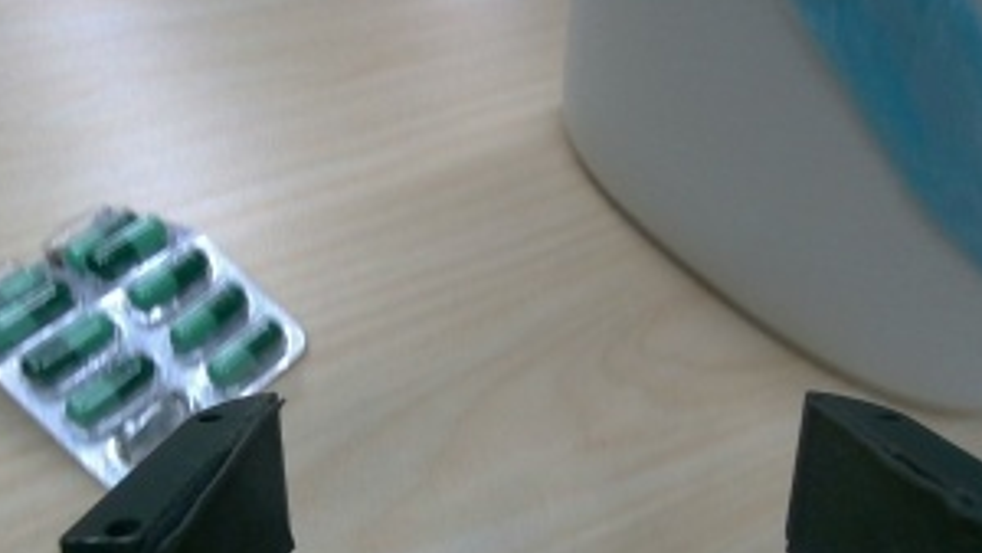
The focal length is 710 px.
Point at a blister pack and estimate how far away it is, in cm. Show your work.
Position in the image: (119, 341)
Edge pixels: (39, 422), (209, 240)
Size in pixels = √((209 − 39)² + (422 − 240)²) = 249 px
Real size ≈ 5.8 cm
Depth = focal length × real size ÷ size in pixels = 710 × 5.8 ÷ 249 = 16.5 cm
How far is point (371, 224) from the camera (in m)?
0.209
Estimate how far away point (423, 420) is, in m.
0.169
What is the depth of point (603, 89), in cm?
20.0
